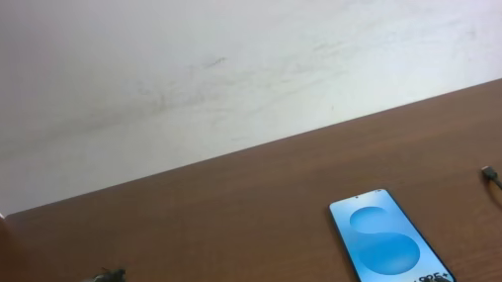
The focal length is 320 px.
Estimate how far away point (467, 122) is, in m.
0.502
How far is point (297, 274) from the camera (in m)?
0.327
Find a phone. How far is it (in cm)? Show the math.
Pixel: (393, 257)
Edge pixels: (351, 262), (420, 233)
Span in the image = sqrt((420 - 351)^2 + (262 - 233)^2) = 75 px
Physical span: about 7.6 cm
Distance = focal length * physical span / span in the image = 320 * 7.6 / 75 = 32.4 cm
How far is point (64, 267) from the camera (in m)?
0.443
